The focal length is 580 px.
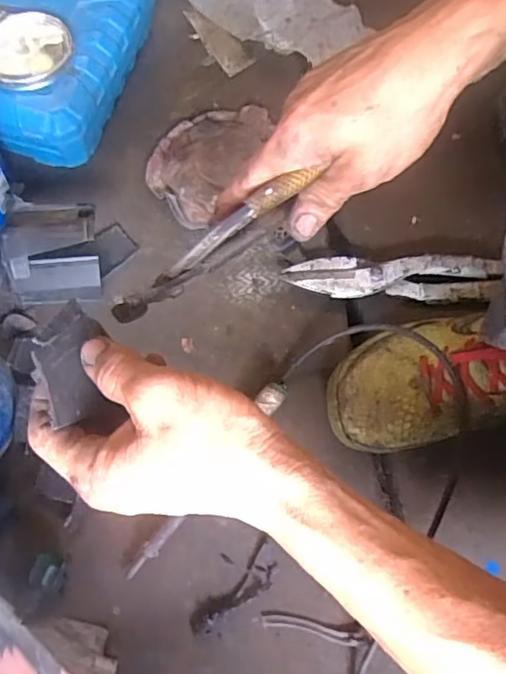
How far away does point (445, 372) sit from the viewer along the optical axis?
1.642 ft

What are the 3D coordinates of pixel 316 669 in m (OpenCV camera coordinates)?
(0.048, 0.270, 0.463)

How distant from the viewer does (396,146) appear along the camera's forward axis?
0.306m

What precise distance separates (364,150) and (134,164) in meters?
0.386

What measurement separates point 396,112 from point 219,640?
403mm

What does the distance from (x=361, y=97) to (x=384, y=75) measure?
14 mm

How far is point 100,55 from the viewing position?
0.583 meters

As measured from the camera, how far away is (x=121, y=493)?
24.0 cm

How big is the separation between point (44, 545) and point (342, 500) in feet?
1.113

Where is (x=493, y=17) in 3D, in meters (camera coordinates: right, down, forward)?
(0.106, -0.144, 0.286)

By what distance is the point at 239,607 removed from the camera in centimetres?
46.9

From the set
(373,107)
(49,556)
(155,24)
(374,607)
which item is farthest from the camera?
(155,24)

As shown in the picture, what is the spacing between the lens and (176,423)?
234mm

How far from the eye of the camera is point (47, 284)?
542mm

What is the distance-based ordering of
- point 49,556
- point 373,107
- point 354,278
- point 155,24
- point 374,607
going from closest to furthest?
point 374,607 < point 373,107 < point 49,556 < point 354,278 < point 155,24

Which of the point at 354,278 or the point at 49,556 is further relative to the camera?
the point at 354,278

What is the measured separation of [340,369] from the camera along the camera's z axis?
1.742ft

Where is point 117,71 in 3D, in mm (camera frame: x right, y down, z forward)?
(-144, -272, 603)

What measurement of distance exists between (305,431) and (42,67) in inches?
16.89

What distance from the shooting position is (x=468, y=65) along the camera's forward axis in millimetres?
290

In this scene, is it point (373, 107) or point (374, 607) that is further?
point (373, 107)

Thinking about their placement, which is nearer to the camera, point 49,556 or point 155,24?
point 49,556

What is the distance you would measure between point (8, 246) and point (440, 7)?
38.4 centimetres
